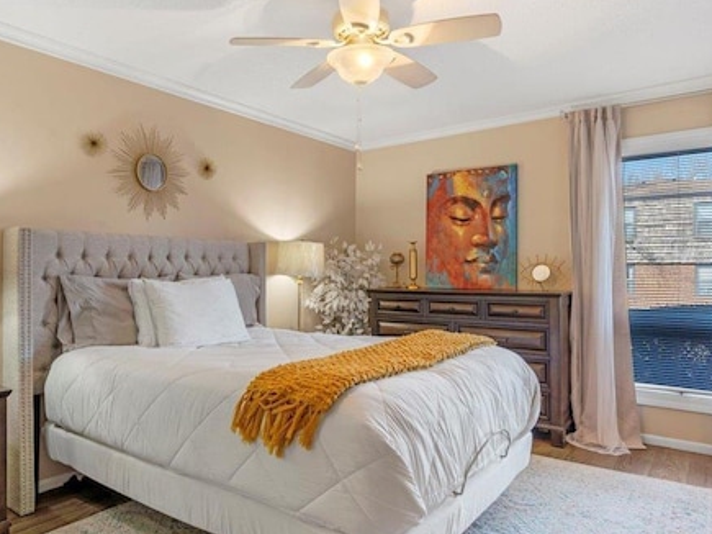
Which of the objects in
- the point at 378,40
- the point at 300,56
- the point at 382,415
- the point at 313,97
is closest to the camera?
the point at 382,415

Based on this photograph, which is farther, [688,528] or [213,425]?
[688,528]

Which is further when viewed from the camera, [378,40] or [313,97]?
[313,97]

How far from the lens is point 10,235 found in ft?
9.07

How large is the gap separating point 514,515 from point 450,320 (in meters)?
1.84

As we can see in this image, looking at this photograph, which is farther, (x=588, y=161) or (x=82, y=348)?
(x=588, y=161)

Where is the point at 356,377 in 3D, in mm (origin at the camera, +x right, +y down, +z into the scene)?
(-6, 411, 2007)

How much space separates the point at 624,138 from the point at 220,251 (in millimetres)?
3196

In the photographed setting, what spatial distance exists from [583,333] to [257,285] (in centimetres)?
252

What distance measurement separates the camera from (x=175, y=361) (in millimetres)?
2531

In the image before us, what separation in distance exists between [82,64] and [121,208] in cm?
93

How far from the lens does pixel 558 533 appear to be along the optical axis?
2.71 m

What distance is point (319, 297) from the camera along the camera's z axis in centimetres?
488

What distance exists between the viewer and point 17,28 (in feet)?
9.20

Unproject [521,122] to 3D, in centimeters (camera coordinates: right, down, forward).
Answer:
(139, -124, 475)

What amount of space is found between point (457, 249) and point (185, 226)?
2.49m

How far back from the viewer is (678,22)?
121 inches

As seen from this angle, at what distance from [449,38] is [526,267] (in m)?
2.78

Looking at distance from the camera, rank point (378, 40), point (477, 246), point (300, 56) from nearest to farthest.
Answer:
1. point (378, 40)
2. point (300, 56)
3. point (477, 246)

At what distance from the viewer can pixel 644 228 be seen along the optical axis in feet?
14.2

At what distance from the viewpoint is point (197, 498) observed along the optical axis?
2168mm

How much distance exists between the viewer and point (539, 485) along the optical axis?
10.8ft

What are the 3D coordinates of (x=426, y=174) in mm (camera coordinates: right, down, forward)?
(661, -895, 5283)
